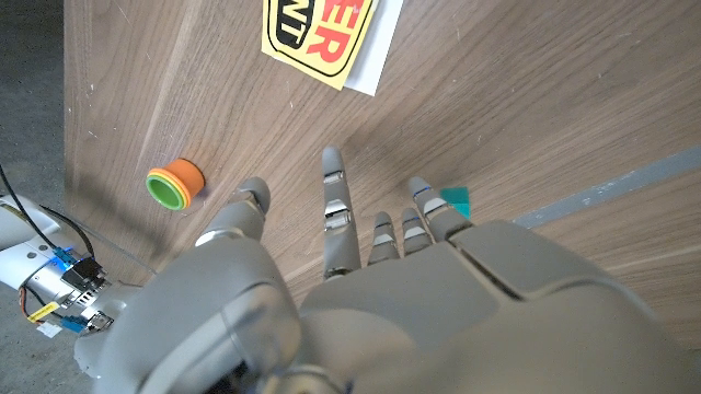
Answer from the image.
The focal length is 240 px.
Prompt: the surface at (600, 70) further from lens than the surface at (188, 187)
Answer yes or no.
Response: no

Prompt: How far into the scene is the cup located at (175, 183), counting from the camera? I need it in m.
Response: 0.302

Prompt: what is distance of the surface at (203, 197) to the camera
I need it in m.
Response: 0.369

